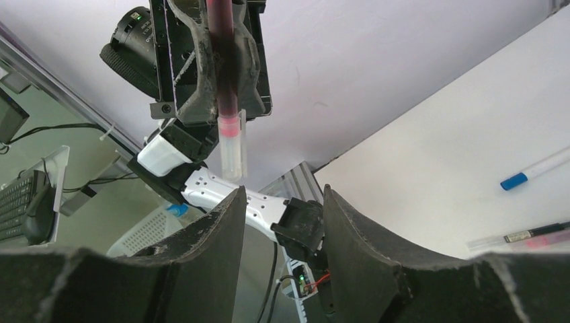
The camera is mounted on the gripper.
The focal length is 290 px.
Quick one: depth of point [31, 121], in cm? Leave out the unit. 59.6
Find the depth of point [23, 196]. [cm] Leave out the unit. 56.5
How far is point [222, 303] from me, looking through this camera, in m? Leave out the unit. 0.093
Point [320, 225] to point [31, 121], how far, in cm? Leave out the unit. 62.8
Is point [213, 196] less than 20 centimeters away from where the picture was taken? no
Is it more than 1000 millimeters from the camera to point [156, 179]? no
